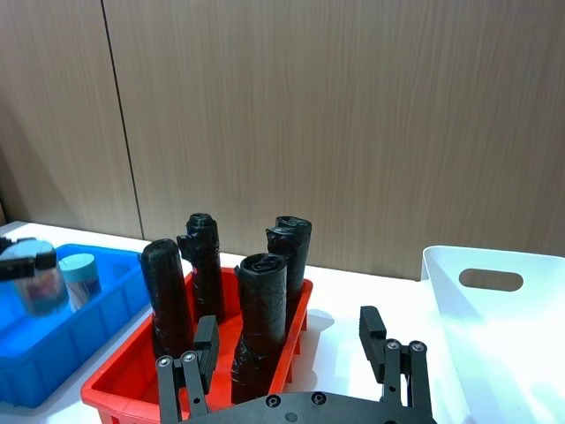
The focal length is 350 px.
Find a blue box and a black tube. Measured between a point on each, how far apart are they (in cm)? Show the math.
Blue box: at (44, 349), depth ≈ 36.9 cm
Black tube: at (261, 273), depth ≈ 32.4 cm
Gap across the image ≈ 25.2 cm
Depth gap = 36.9 - 32.4 = 4.5 cm
Straight-line distance = √(gap across the image² + depth gap²) = √(25.2² + 4.5²) = 25.6 cm
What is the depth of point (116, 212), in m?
0.76
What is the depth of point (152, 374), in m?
0.40
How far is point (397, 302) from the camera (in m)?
0.55
